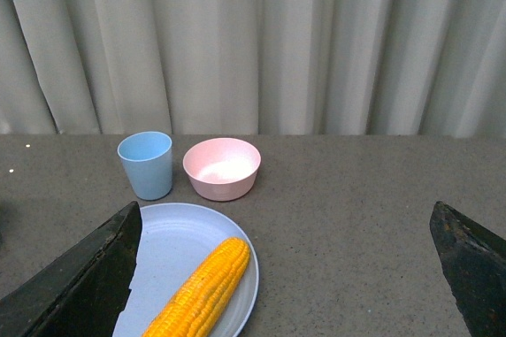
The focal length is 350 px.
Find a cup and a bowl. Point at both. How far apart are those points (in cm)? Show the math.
Cup: pixel (150, 178), depth ≈ 51.4 cm
Bowl: pixel (219, 164), depth ≈ 60.8 cm
Gap across the image ≈ 9.3 cm
Depth gap = 60.8 - 51.4 = 9.4 cm
Straight-line distance = √(gap across the image² + depth gap²) = √(9.3² + 9.4²) = 13.2 cm
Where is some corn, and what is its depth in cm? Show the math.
Location: (190, 315)
Edges: (184, 283), (221, 313)
Apparent span = √((221 - 184)² + (313 - 283)²) = 48 px
Real span ≈ 4.7 cm
Depth = focal length × real span / apparent span = 350 × 4.7 / 48 = 34.3 cm
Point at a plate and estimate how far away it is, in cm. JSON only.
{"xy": [182, 233], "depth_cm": 47.1}
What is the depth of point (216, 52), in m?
0.618
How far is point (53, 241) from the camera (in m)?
0.466
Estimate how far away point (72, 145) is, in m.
0.673
